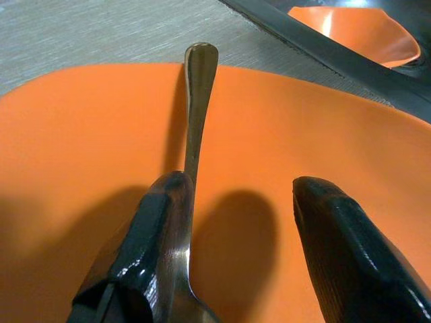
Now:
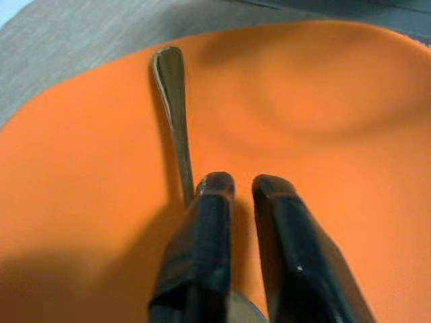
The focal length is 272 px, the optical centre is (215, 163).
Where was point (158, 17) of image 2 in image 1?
[218, 35]
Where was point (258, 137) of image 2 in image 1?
hidden
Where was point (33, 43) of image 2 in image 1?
[79, 11]
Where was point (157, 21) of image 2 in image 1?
[216, 39]
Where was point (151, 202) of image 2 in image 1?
hidden
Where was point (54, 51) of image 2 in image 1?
[99, 28]
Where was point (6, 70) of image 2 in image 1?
[40, 27]
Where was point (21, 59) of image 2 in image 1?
[60, 22]
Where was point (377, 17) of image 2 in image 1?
out of view
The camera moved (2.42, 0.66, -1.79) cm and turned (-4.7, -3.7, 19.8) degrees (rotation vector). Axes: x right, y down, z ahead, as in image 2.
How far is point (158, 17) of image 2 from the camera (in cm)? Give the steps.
In image 1: (218, 35)
Lens distortion: small
Without the rotation = (218, 35) rotated by (4.7, 3.7, -19.8) degrees = (186, 11)
Parallax in x = 186 - 158 = 28 px
Pixels from centre = 186 - 215 = -29 px
Depth = (focal length * move right - pixels from centre * move ahead) / parallax = (272 * 2.42 - (-29) * (-1.79)) / 28 = (658.24 - 51.91) / 28 = 606.33 / 28 = 21.7 cm
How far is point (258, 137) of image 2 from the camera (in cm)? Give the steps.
In image 1: hidden, so can't triangulate
Depth ~ 13.2 cm
